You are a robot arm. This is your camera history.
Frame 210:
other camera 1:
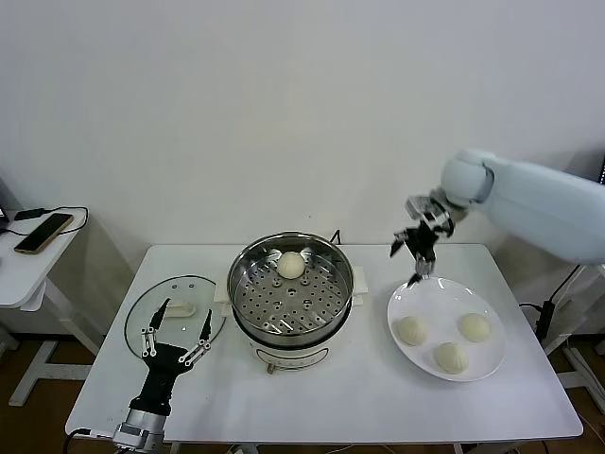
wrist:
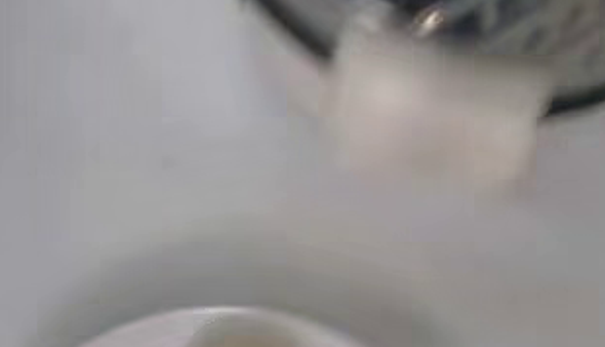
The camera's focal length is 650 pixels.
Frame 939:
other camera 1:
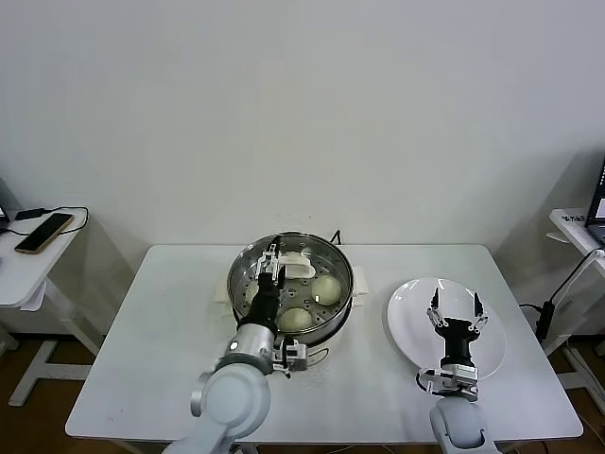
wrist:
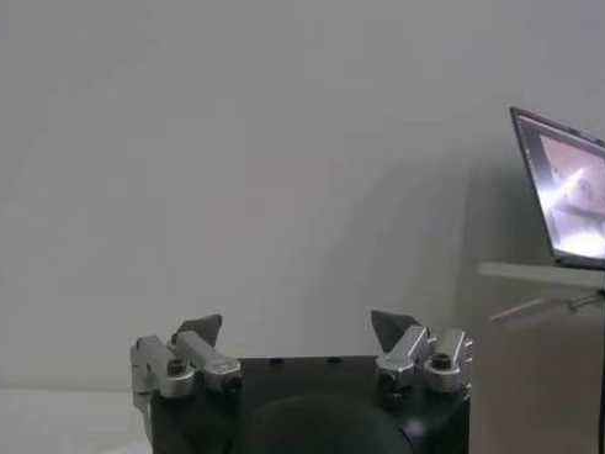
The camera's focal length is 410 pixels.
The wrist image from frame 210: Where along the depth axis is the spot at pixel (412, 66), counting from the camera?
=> ~24.9 centimetres
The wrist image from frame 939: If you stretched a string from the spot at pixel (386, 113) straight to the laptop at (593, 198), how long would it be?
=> ~32.8 centimetres
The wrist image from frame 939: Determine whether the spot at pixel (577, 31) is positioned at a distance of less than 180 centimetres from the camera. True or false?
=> true
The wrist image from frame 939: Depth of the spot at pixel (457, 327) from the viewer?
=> ~63.6 centimetres
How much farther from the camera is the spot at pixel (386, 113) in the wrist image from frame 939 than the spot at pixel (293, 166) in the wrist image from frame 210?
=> 15.5 centimetres
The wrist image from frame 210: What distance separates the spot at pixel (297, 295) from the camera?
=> ~42.9 centimetres
